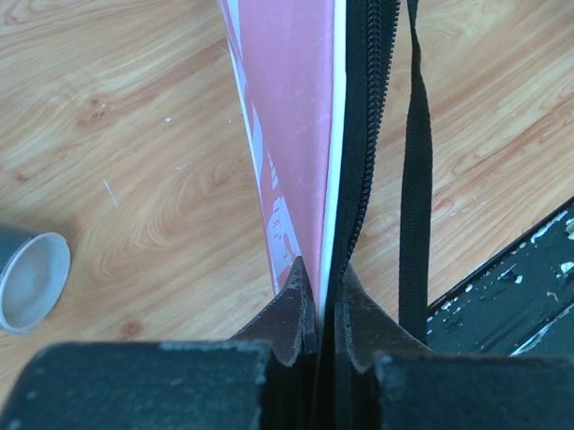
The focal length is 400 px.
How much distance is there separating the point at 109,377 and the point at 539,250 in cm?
35.2

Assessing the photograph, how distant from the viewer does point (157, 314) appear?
1.007 ft

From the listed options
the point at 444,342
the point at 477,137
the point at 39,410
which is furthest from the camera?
the point at 477,137

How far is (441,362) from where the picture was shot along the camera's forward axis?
32 millimetres

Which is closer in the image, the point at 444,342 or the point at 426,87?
the point at 444,342

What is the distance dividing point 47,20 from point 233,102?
15.9 centimetres

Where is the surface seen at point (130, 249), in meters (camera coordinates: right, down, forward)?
(-0.115, 0.026, 0.314)

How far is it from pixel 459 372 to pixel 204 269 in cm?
29.0

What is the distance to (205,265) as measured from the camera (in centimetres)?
31.1

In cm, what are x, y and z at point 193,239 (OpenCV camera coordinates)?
(-7.0, 1.9, 31.4)

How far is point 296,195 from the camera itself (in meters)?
0.114

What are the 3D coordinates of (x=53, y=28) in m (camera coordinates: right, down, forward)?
(-0.183, -0.147, 0.337)

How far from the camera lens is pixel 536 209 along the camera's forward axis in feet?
1.024

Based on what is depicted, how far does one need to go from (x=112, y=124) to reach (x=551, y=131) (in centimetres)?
35.9

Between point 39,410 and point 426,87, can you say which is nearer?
point 39,410

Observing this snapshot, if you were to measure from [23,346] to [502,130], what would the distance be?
15.92 inches

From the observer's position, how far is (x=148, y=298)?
0.308m

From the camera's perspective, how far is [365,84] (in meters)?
0.097

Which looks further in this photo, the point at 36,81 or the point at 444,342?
the point at 36,81

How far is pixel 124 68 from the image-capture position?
0.332 m

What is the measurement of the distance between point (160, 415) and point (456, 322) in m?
0.314

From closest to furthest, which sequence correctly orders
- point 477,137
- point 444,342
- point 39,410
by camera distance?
point 39,410
point 444,342
point 477,137

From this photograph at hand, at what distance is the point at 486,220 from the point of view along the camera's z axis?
312mm
